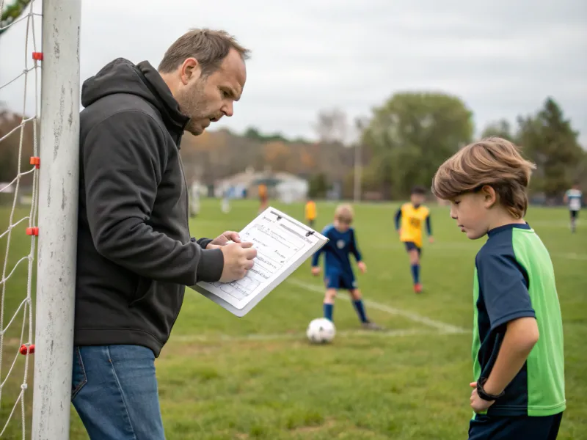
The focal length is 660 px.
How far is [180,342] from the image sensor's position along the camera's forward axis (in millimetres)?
7609

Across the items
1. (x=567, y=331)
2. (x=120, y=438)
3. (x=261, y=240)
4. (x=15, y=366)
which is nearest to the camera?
(x=120, y=438)

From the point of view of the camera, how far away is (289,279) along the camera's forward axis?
13617mm

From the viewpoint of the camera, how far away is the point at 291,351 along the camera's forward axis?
23.4ft

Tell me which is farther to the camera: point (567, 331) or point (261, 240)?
point (567, 331)

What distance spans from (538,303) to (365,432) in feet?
8.74

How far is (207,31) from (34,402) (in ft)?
4.60

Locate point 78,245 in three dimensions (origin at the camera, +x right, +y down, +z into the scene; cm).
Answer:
(-72, 8, 221)

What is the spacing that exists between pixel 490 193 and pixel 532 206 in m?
68.8

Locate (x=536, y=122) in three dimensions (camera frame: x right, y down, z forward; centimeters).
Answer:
(2829, -1139, 7675)

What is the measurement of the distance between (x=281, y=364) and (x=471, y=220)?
14.6 ft

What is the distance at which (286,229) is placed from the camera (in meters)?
2.61

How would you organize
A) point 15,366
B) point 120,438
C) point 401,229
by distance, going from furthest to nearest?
1. point 401,229
2. point 15,366
3. point 120,438

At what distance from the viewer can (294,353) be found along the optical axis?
7.06 m

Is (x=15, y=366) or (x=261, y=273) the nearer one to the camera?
(x=261, y=273)

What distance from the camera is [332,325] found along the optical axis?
771cm

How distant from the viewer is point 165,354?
6.96 m

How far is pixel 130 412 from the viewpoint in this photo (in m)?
2.11

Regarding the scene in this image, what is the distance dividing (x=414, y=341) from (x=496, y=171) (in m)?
5.68

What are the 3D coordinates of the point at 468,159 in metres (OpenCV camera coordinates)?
(0.63, -0.22, 2.39)

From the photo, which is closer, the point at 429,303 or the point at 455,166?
the point at 455,166

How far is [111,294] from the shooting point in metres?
2.14

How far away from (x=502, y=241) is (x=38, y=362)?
1.62 metres
